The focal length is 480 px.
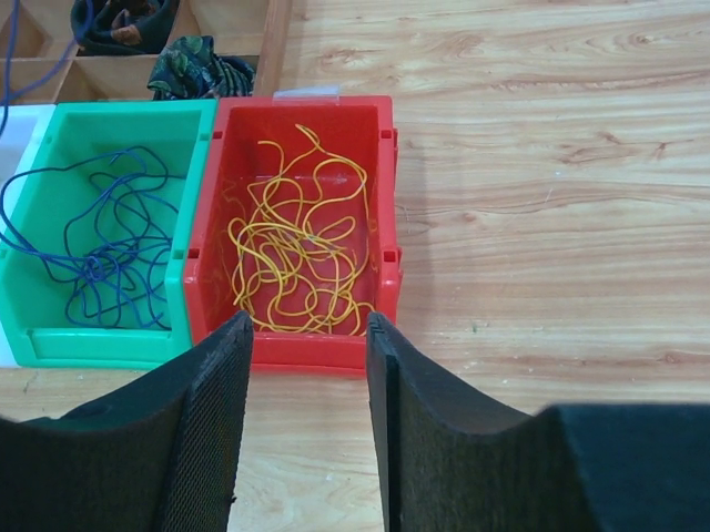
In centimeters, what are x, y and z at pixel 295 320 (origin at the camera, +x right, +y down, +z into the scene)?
(-4.2, 3.8, 33.0)

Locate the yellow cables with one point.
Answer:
(296, 244)

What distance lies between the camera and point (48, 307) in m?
0.310

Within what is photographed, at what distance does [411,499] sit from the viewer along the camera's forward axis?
0.072 m

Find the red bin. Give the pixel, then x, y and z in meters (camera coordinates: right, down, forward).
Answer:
[307,353], at (-0.028, 0.052, 0.284)

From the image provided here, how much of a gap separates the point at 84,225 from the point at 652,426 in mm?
390

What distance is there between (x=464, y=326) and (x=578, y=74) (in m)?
0.263

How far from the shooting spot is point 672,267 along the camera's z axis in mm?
344

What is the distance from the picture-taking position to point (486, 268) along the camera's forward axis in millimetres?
349

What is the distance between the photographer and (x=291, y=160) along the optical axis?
1.185ft

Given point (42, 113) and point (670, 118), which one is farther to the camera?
point (670, 118)

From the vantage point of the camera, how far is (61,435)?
4.1 centimetres

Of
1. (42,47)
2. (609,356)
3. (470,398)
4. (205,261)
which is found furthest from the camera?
(42,47)

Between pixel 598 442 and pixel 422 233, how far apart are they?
0.335 m

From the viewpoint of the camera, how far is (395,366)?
0.323 feet

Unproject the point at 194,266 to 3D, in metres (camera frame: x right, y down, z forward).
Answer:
(-0.092, 0.000, 0.268)

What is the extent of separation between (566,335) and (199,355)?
28.4 centimetres

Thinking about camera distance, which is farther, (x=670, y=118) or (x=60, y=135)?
(x=670, y=118)

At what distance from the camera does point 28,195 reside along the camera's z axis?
29.5cm
